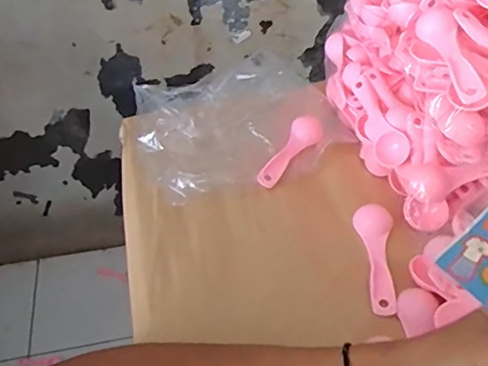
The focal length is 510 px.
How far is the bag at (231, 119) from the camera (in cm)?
58.5
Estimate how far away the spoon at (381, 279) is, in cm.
45.4
